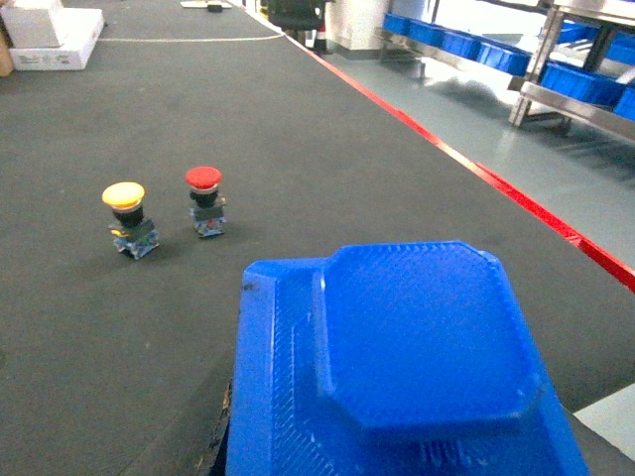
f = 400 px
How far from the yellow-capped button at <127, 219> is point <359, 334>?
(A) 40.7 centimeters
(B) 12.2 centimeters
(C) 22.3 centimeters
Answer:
(A)
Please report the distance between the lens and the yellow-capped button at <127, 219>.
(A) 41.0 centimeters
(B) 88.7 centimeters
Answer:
(A)
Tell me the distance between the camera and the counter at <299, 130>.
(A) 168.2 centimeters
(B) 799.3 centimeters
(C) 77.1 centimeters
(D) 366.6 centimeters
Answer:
(C)
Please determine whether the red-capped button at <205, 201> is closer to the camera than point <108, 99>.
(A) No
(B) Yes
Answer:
(B)
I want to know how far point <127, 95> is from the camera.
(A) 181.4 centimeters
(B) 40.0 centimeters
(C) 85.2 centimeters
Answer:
(C)
